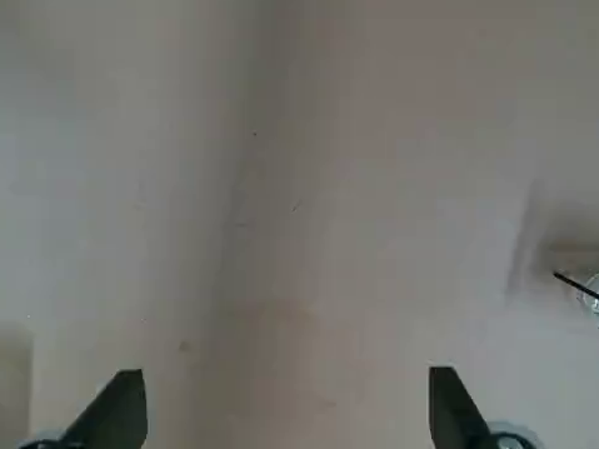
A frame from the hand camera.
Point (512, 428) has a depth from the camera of 61 cm.
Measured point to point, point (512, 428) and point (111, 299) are 53 cm apart.
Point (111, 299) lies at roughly 63 cm from the camera.
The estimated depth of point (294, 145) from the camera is 58 cm.
